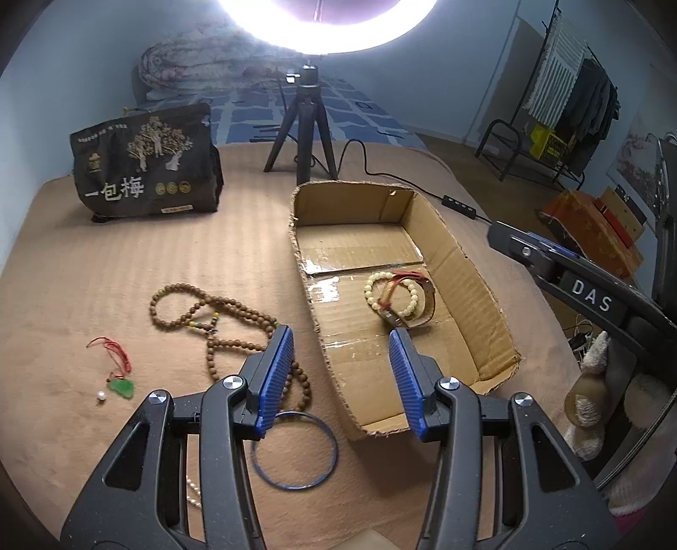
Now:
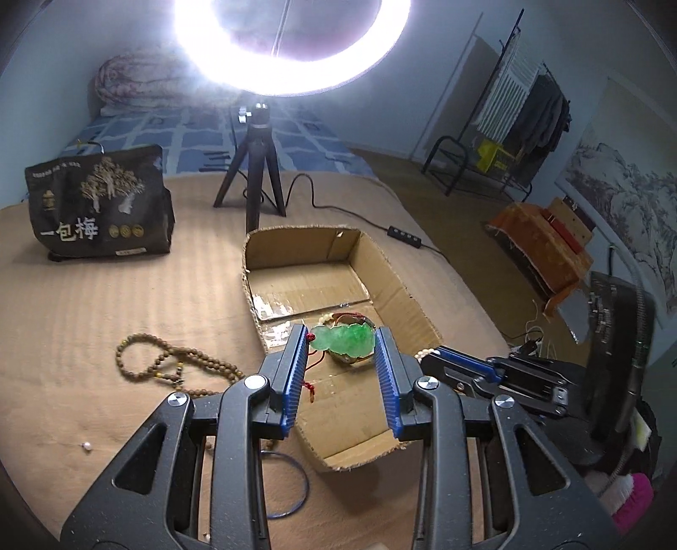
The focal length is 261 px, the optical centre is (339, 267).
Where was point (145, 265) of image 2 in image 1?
[191, 222]
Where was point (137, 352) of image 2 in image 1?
[173, 302]
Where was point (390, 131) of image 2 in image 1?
[442, 114]
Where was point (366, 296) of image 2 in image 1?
[419, 258]
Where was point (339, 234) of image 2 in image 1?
[393, 192]
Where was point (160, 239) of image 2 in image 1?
[208, 196]
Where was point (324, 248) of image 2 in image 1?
[376, 208]
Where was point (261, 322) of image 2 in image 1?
[308, 275]
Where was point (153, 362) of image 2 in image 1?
[188, 311]
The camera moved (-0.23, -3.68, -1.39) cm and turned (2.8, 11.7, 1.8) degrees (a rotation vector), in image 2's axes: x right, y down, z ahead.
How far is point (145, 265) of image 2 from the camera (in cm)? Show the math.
In image 1: (191, 222)
Lens distortion: too large to triangulate
Estimated depth ≈ 27.4 cm
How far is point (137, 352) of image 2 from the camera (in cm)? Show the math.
In image 1: (173, 302)
Lens distortion: too large to triangulate
Estimated depth ≈ 20.3 cm
